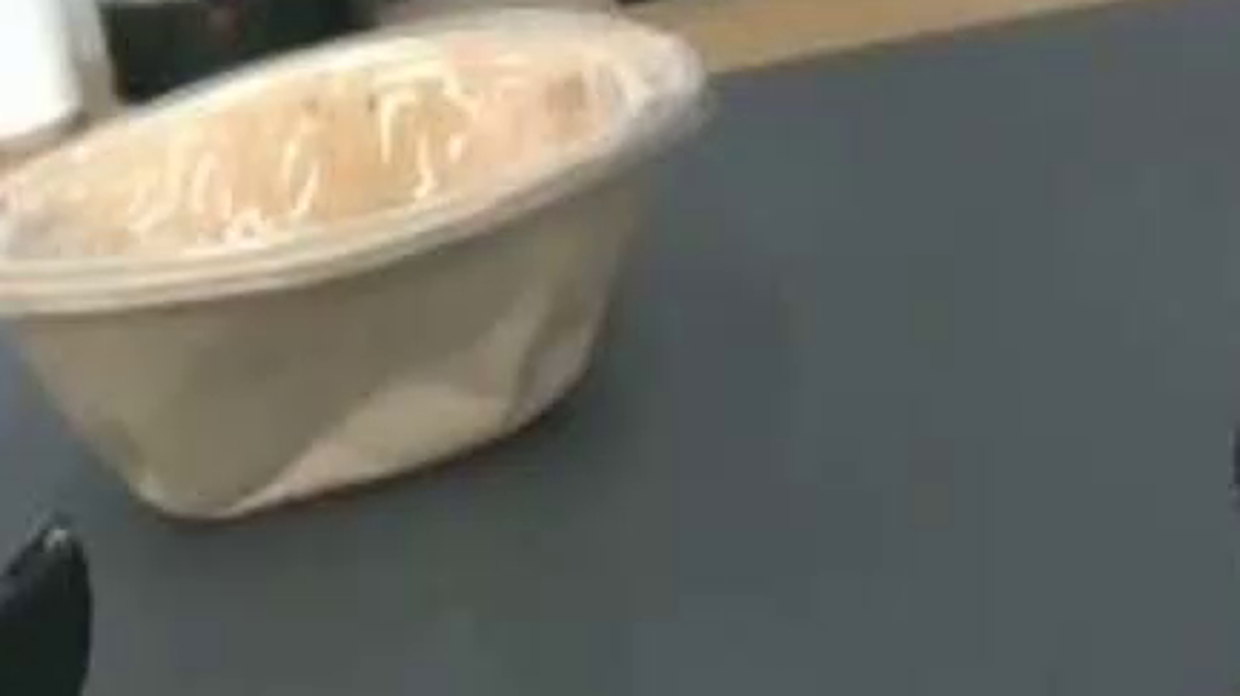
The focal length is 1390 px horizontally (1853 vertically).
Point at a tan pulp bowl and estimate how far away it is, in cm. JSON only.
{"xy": [316, 273], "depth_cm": 30.1}
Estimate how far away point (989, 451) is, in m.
0.328
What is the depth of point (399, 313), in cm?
32.6
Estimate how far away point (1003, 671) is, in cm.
26.4
